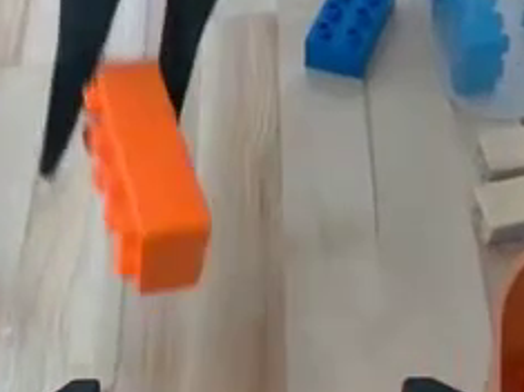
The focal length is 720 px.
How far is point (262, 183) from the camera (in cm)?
36.6
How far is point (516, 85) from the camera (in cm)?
37.0
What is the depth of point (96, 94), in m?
0.218
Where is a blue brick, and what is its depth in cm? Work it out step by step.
Pixel: (342, 36)
Opposite edges: (321, 7), (380, 32)
Apparent span = √((380 − 321)² + (32 − 7)²) = 64 px
Physical span ≈ 3.5 cm
Depth = focal length × physical span ÷ apparent span = 720 × 3.5 ÷ 64 = 39.4 cm
